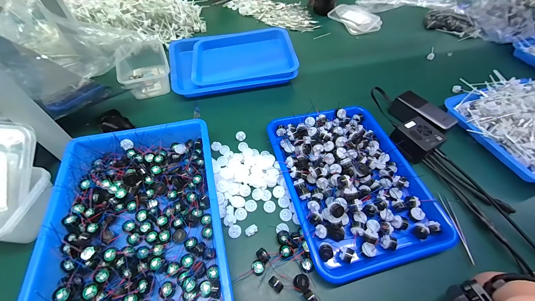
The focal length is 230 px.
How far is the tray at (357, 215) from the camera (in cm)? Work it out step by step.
Opposite edges: (337, 108), (393, 268)
Actual size: about 32.0 cm
Size in pixels = sqrt((393 - 337)^2 + (268 - 108)^2) = 170 px
Depth = focal length * actual size / size in pixels = 230 * 32.0 / 170 = 43.3 cm
